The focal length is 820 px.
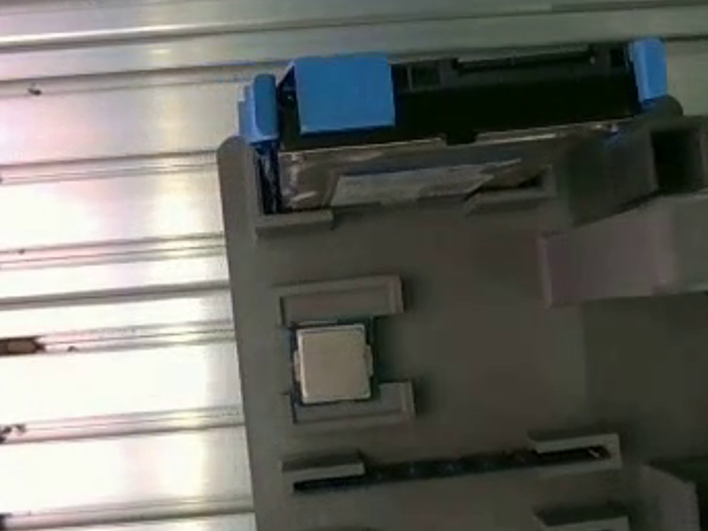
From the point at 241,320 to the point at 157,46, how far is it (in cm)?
13.5

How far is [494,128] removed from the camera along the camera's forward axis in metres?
0.229

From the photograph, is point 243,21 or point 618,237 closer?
point 618,237

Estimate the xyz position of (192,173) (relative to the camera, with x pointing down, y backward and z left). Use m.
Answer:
(-0.042, -0.376, 0.075)

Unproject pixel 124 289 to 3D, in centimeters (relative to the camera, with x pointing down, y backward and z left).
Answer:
(1.1, -37.2, 10.6)

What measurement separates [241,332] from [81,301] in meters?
0.077

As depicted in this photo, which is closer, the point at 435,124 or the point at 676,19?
the point at 435,124

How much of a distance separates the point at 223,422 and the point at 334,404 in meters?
0.054

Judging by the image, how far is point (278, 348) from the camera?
14.33 inches

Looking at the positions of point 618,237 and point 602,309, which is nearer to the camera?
point 618,237

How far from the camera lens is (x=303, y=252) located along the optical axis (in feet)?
1.209

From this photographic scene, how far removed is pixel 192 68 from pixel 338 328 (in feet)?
0.458

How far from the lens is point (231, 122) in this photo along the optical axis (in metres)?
0.379

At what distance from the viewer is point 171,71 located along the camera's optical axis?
379 millimetres

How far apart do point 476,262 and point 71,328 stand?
7.41 inches

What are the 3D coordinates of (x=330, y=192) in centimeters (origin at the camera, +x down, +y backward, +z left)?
(-2.7, -30.2, 0.9)

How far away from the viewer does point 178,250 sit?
37.4 cm

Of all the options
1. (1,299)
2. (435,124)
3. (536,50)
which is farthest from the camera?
(536,50)

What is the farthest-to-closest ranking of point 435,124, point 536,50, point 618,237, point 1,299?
point 536,50
point 1,299
point 618,237
point 435,124

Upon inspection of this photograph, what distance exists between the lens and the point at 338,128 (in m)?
0.221

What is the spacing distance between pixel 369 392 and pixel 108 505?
0.131 m

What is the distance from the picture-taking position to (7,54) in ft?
1.229

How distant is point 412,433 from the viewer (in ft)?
1.210
